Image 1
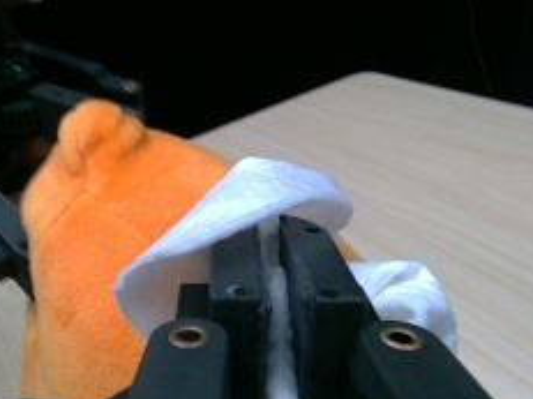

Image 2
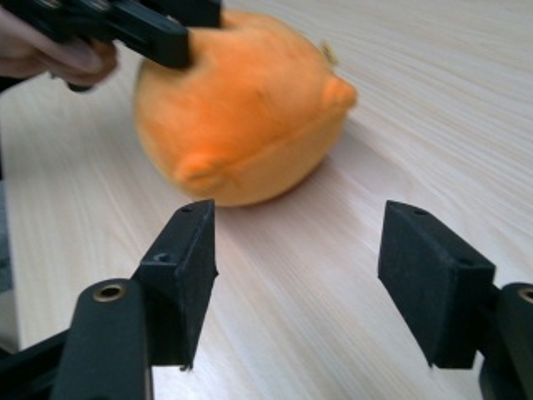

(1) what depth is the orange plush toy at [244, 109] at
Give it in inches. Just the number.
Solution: 7.1
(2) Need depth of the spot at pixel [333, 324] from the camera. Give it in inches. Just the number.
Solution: 7.1
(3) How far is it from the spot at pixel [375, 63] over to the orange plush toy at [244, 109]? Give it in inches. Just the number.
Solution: 8.1
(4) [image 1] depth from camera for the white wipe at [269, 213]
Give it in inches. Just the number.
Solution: 3.9
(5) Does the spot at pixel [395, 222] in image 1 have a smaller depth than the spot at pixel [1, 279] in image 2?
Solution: yep
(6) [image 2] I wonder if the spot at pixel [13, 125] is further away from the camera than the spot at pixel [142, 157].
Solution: yep
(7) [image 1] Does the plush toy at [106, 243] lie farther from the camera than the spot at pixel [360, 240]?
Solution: nope
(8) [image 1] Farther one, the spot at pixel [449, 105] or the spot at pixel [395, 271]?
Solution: spot at pixel [449, 105]
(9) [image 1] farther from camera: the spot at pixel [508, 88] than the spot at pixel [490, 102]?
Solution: yep
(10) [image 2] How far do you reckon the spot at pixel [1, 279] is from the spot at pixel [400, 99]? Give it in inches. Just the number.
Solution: 54.3
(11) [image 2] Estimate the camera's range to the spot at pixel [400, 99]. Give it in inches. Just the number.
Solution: 11.4
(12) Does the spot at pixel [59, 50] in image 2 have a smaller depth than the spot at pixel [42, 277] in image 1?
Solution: nope
